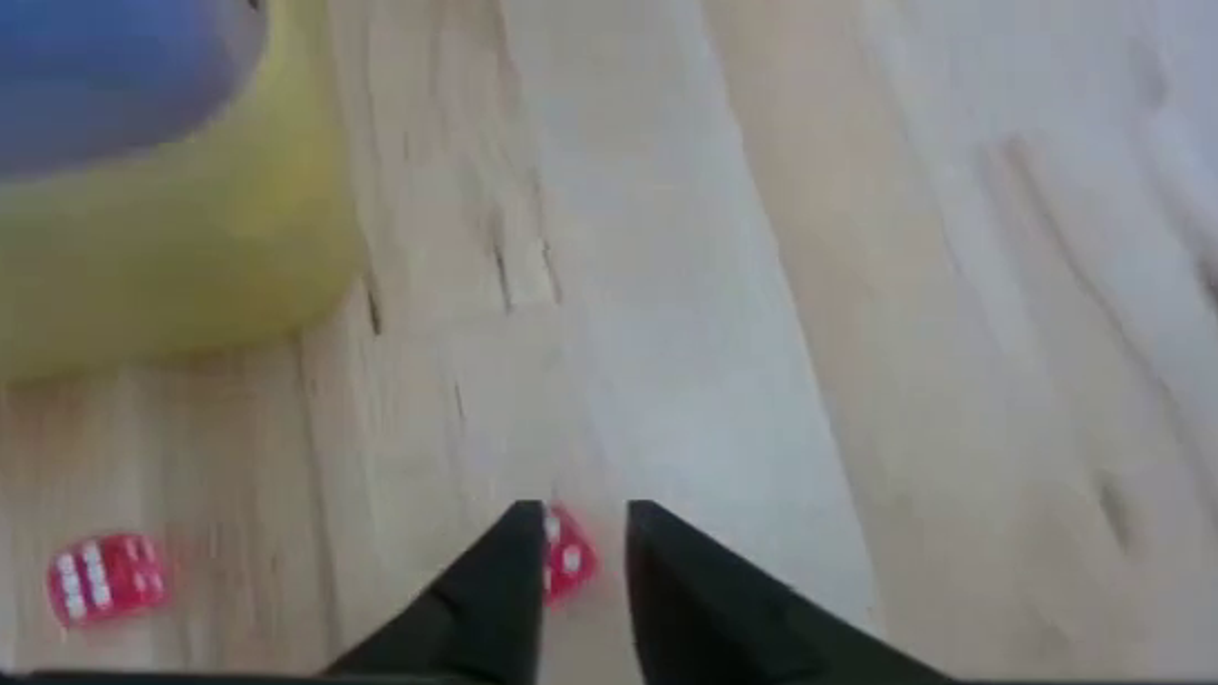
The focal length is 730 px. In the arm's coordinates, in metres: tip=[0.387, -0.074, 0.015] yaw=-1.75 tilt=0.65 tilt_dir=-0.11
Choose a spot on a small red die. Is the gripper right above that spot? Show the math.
Small red die: pixel (563, 554)
Going straight down, the gripper lands at: (582, 541)
Gap right in the picture ≈ -0.004 m
Gap up in the picture ≈ -0.003 m
Picture right, in the arm's axes = (cos(yaw), sin(yaw)) = (cos(-1.75), sin(-1.75)) = (-0.178, -0.984)
Picture up, in the arm's axes = (-sin(yaw), cos(yaw)) = (0.984, -0.178)
Move = gap right × picture right + gap up × picture up = -0.004 × (-0.178, -0.984) + (-0.003) × (0.984, -0.178) = (-0.002, 0.004) m
Goal = tip + move = (0.387, -0.074) + (-0.002, 0.004) = (0.385, -0.070) m
Length of the move = √((-0.002)² + 0.004²) = 0.004 m
Lined up (within 0.02 m)? 0.004 < 0.02, so yes
